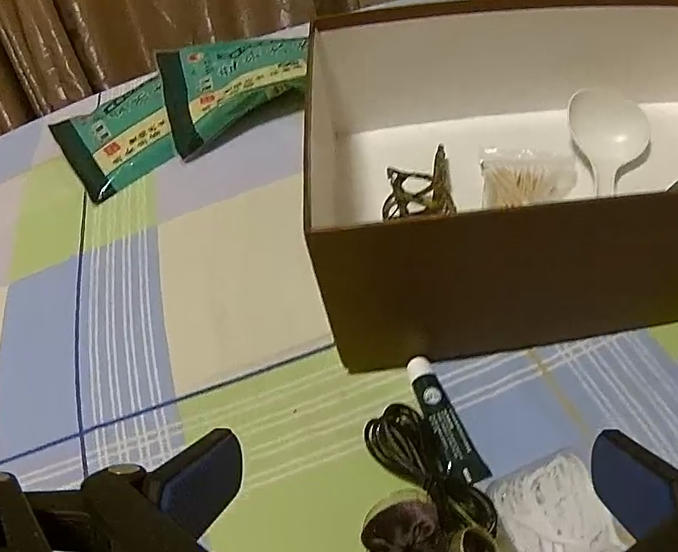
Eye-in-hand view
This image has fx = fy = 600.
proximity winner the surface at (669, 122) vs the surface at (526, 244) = surface at (526, 244)
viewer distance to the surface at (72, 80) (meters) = 1.299
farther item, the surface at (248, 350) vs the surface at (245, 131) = surface at (245, 131)
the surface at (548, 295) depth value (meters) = 0.310
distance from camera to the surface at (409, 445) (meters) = 0.300
